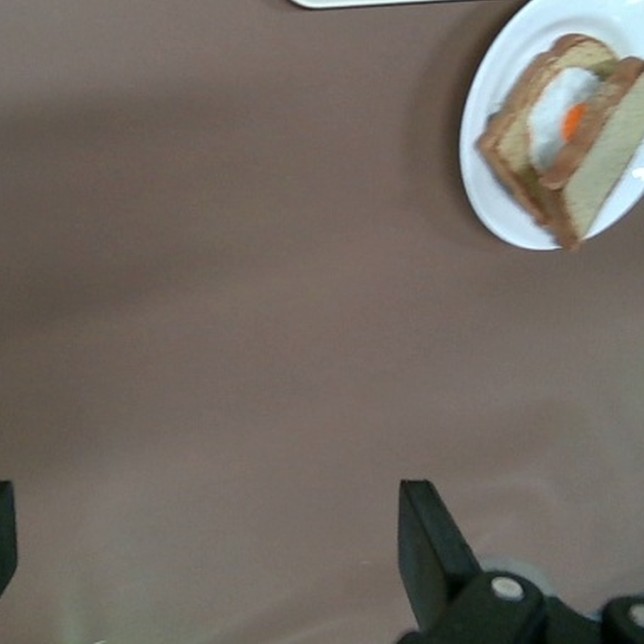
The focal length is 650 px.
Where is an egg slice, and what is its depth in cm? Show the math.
Location: (555, 114)
Opposite edges: (529, 155), (586, 69)
Span in the image = √((586 - 529)² + (155 - 69)²) = 103 px
Real span ≈ 8.1 cm
Depth = focal length × real span / span in the image = 650 × 8.1 / 103 = 51.1 cm
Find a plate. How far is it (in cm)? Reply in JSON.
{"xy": [611, 7], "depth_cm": 50.3}
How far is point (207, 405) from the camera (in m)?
0.53
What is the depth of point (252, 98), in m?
0.46
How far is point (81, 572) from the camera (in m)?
0.55
